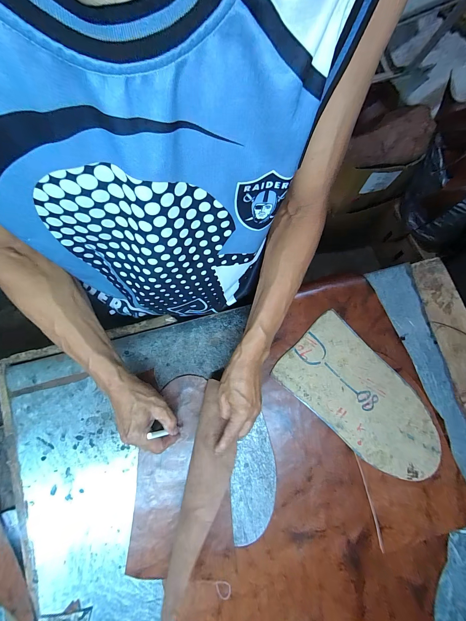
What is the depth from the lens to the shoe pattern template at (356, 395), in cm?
44.8
